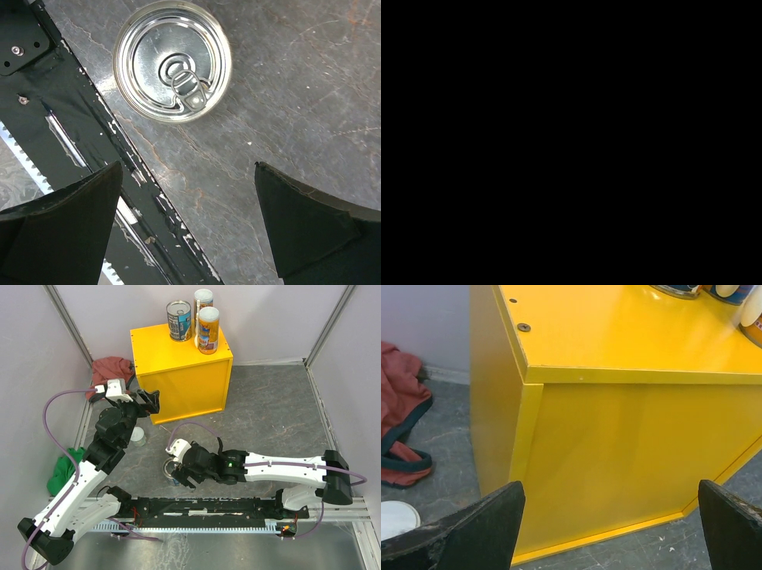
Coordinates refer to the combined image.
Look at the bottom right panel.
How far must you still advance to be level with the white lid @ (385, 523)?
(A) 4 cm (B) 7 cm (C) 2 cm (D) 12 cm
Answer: (B) 7 cm
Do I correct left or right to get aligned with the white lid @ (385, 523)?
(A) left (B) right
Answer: (A) left
